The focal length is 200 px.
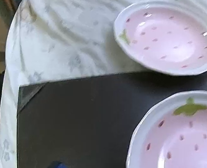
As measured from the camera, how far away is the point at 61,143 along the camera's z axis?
259 mm

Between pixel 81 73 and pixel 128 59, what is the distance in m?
0.080

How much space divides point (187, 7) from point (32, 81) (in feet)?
1.114

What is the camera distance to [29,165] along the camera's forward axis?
0.245 meters

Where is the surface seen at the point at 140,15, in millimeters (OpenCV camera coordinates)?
(69, -139, 380)

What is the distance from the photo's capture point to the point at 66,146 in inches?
10.08

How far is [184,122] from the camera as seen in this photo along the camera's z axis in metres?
0.244

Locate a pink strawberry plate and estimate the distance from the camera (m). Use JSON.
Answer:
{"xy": [199, 165], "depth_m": 0.217}

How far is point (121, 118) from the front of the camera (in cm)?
27.3

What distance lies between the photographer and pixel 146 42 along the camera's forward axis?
1.145 ft

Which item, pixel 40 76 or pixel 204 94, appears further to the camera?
pixel 40 76

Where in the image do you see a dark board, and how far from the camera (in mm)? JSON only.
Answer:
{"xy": [85, 128], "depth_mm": 269}

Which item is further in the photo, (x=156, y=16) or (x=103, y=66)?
(x=156, y=16)

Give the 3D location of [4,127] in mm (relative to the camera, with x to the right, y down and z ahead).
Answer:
(-161, 62, 284)

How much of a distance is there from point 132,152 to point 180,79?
0.157 metres

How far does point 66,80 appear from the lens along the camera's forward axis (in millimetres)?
311

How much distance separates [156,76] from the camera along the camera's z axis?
30.8cm

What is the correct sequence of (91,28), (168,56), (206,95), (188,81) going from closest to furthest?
(206,95) → (188,81) → (168,56) → (91,28)

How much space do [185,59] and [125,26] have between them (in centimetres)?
12.3
